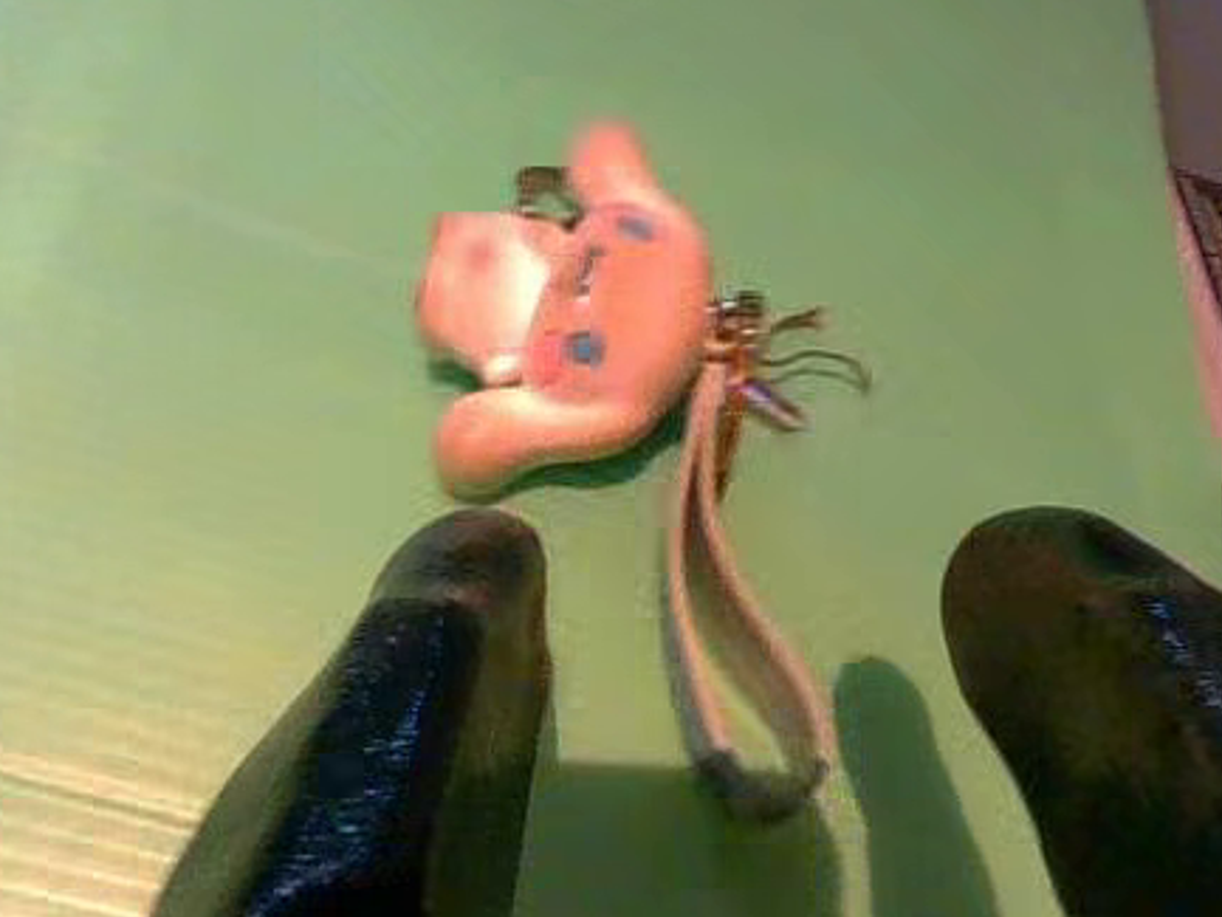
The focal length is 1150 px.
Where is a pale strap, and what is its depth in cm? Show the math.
Position in the image: (788, 701)
Opposite edges: (680, 461), (783, 816)
Span in the image = √((783 − 680)² + (816 − 461)²) = 370 px
Real span ≈ 4.4 cm
Depth = focal length × real span / span in the image = 1150 × 4.4 / 370 = 13.7 cm
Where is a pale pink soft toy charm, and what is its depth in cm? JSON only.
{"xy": [582, 320], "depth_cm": 14.1}
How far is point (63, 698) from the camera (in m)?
0.114
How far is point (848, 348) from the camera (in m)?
0.171
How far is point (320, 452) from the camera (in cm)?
13.6
